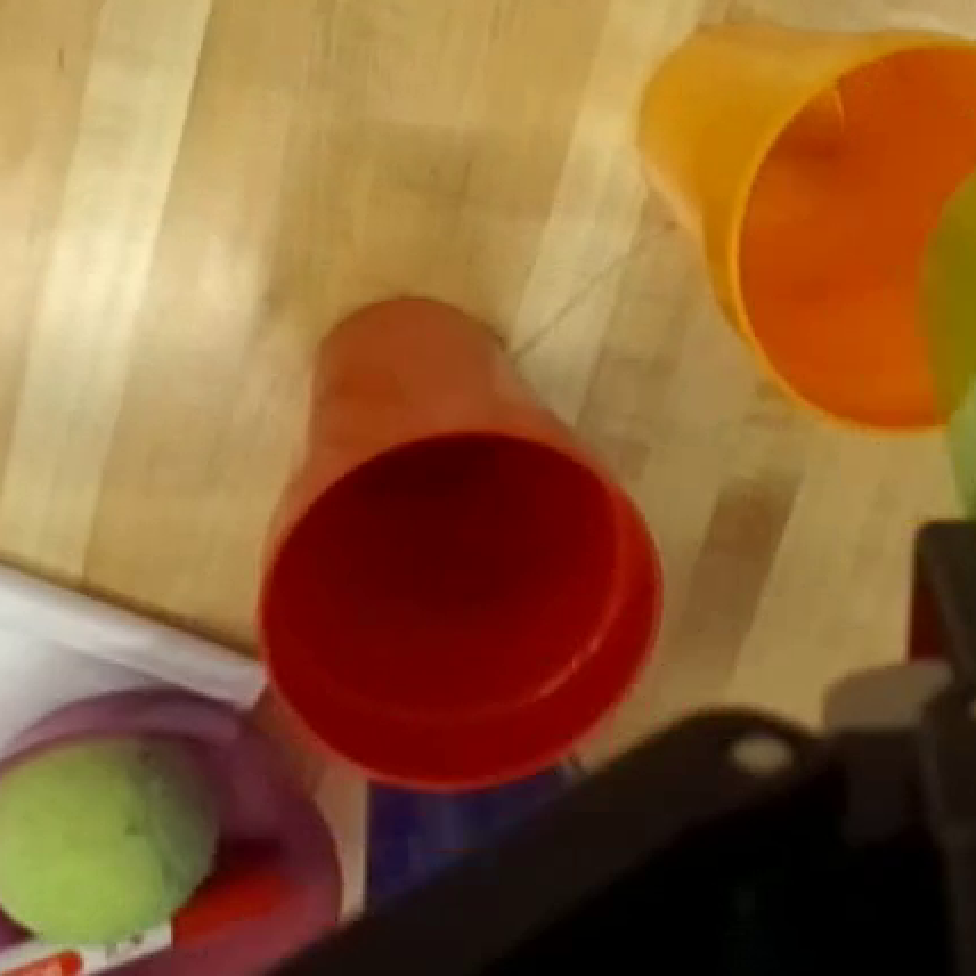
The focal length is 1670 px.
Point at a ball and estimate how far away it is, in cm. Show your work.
Pixel: (94, 815)
Opposite edges: (73, 741), (122, 936)
Size in the image = √((122 - 73)² + (936 - 741)²) = 201 px
Actual size ≈ 5.5 cm
Distance = focal length · actual size / size in the image = 1670 · 5.5 / 201 = 45.7 cm
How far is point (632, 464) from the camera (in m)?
0.525
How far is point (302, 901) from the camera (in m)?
0.512
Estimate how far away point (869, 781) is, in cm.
12.8
